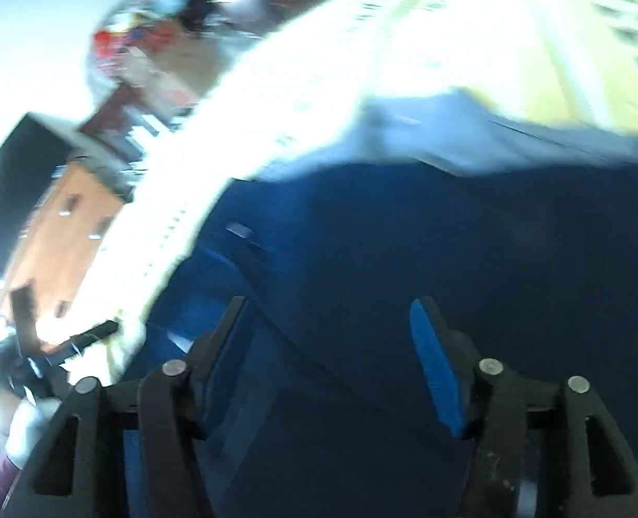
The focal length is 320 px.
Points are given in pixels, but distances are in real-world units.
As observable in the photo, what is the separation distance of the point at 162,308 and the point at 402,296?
0.992ft

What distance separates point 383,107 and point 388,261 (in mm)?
215

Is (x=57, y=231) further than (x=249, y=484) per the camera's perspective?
Yes

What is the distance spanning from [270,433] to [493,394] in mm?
196

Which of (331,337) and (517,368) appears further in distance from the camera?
(331,337)

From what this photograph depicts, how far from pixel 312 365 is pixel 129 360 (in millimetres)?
279

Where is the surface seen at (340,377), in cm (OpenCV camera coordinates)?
(1.4, 7.9, 20.2)

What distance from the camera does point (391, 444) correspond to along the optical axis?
6.07 inches

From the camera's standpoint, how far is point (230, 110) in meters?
0.76

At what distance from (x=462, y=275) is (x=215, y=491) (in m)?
0.26

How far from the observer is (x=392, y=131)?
31.0 cm

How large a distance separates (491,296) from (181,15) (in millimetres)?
2256

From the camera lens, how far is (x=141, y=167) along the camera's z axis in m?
1.47

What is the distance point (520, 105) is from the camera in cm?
24.4

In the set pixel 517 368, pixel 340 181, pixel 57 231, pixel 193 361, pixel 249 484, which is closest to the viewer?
pixel 193 361

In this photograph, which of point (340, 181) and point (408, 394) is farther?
point (340, 181)

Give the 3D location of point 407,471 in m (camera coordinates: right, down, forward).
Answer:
(0.046, 0.117, 0.140)

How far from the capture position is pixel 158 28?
1.32 metres

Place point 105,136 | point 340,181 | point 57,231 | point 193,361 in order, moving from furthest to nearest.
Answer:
point 105,136 > point 57,231 > point 340,181 > point 193,361

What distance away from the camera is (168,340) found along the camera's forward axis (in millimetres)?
325

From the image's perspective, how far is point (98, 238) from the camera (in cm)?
114.2

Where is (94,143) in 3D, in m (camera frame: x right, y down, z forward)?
(-1.255, -0.600, 1.354)

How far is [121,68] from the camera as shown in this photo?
52.15 inches
